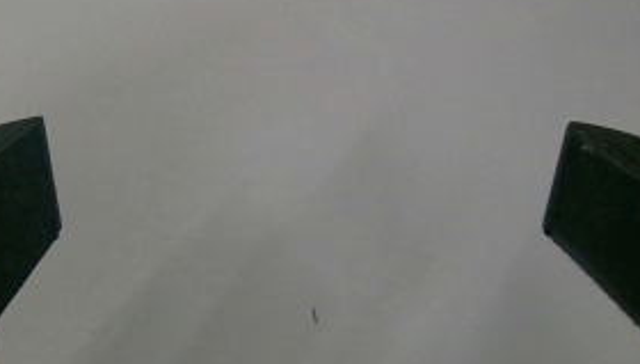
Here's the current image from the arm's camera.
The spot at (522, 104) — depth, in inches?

around 7 inches

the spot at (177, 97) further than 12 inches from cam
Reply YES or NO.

NO

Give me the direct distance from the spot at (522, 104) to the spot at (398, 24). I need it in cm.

around 5 centimeters

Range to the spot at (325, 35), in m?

around 0.18 meters

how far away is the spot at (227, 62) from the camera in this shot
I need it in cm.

around 17 centimeters

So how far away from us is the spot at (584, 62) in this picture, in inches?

around 8 inches

